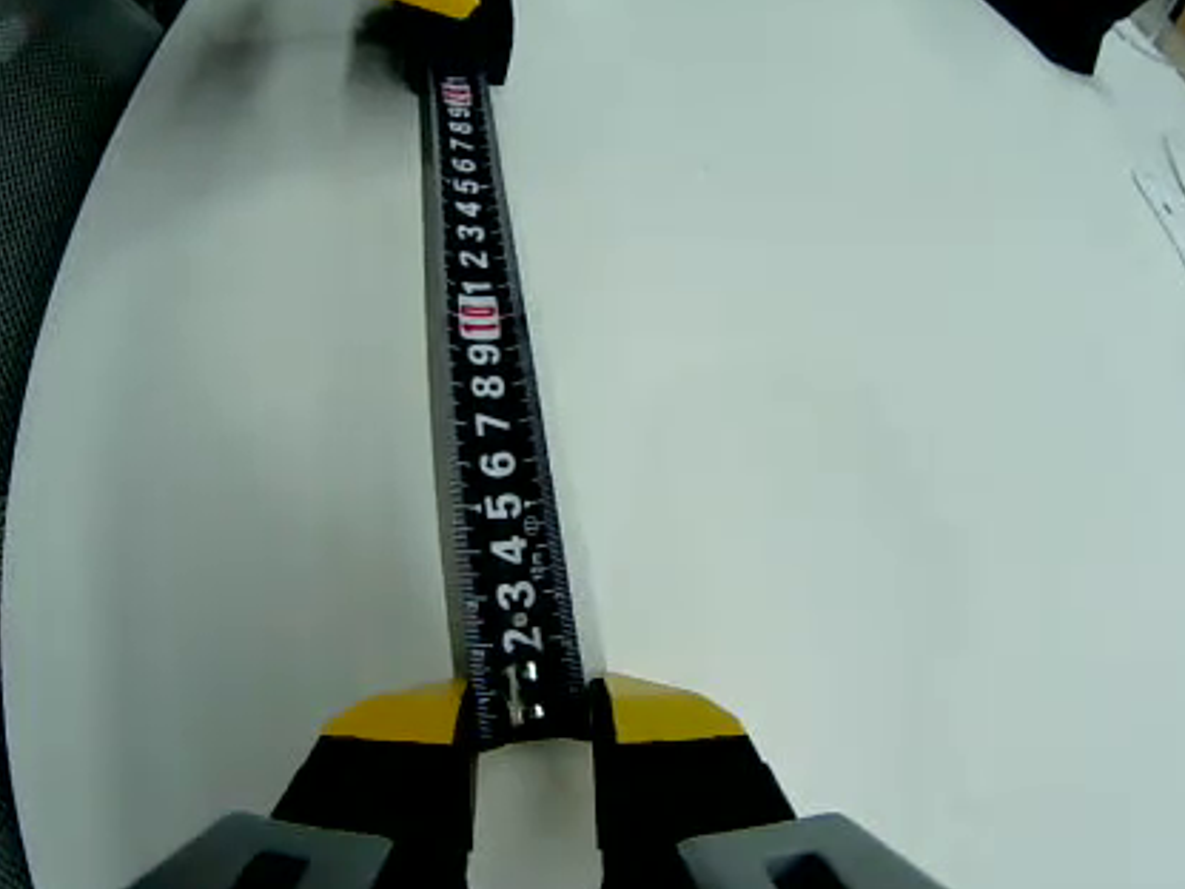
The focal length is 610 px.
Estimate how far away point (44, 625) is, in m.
0.13
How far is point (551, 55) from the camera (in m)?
0.22
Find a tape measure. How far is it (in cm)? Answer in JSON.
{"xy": [508, 574], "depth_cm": 12.3}
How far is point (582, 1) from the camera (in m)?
0.24
